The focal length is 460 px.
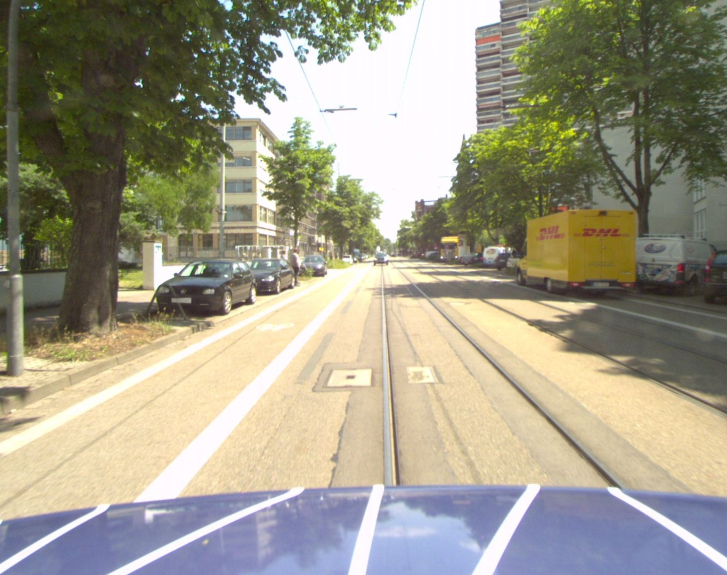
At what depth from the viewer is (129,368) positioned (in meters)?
7.22

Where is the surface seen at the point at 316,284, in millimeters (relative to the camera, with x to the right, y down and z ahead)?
(-2401, -171, 24354)

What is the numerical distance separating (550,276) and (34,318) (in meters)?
15.2

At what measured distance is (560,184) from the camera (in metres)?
30.6

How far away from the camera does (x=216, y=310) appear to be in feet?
38.0

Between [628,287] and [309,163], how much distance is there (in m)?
16.8

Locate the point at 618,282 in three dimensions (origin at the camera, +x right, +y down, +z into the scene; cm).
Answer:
(803, -16, 1411)

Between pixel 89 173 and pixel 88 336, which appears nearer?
pixel 89 173

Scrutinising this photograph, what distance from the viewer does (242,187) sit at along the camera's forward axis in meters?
69.4

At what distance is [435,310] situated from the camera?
515 inches

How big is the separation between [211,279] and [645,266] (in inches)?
551

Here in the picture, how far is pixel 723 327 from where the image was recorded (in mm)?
9721

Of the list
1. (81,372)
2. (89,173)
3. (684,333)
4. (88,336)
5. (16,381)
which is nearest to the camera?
(16,381)

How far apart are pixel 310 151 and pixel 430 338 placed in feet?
61.3

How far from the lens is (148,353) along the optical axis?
309 inches

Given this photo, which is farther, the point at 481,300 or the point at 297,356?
the point at 481,300

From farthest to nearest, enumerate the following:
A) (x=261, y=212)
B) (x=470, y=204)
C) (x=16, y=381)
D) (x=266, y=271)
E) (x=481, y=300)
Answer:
1. (x=261, y=212)
2. (x=470, y=204)
3. (x=266, y=271)
4. (x=481, y=300)
5. (x=16, y=381)

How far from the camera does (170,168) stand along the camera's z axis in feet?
43.5

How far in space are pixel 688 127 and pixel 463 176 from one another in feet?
95.6

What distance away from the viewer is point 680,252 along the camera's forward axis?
1447 cm

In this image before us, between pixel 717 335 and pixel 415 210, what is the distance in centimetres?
7094

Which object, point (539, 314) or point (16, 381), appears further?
point (539, 314)

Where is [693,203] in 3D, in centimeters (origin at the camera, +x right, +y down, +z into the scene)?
(2601, -661, 3470)
